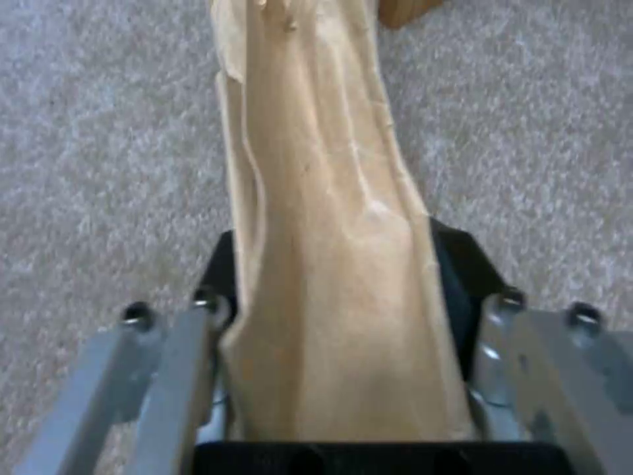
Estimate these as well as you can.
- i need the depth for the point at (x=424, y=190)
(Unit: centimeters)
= 15.0
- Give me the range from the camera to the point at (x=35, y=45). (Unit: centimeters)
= 16.4
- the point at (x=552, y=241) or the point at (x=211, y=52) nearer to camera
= point at (x=552, y=241)
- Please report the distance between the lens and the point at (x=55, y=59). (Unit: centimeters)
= 16.2
